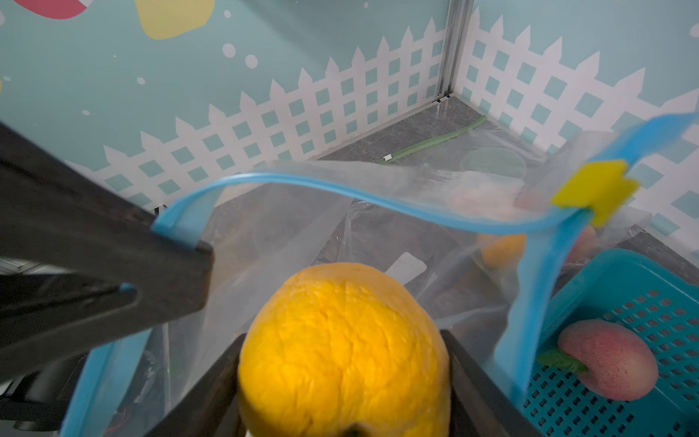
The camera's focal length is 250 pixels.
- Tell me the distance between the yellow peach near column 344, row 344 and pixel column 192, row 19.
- about 47.0 centimetres
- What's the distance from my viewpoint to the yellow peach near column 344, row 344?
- about 7.8 centimetres
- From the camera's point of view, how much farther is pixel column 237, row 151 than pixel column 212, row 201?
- about 45.9 centimetres
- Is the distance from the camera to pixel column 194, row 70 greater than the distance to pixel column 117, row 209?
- yes
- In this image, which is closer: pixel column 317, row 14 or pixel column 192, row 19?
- pixel column 192, row 19
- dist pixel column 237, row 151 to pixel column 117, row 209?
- about 52.0 centimetres
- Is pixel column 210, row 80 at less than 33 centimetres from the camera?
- no
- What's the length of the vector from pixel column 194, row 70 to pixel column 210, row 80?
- about 2.6 centimetres
